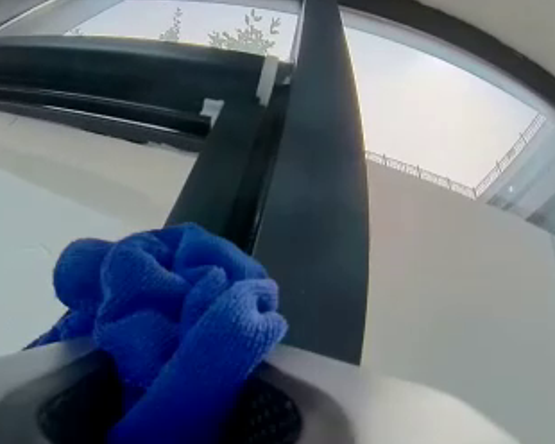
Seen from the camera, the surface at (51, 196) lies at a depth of 0.21 m.
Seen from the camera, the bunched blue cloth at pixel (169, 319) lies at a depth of 0.08 m.
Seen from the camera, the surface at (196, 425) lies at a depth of 0.07 m.
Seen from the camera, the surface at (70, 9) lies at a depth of 0.67 m.
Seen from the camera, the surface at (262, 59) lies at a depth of 0.21 m.
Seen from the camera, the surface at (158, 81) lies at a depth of 0.20 m.
